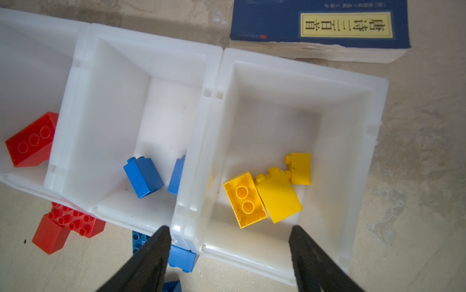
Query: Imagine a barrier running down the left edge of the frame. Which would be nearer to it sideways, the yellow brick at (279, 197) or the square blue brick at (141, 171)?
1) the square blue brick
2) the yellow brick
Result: 1)
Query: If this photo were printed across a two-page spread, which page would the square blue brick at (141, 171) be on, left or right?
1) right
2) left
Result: 2)
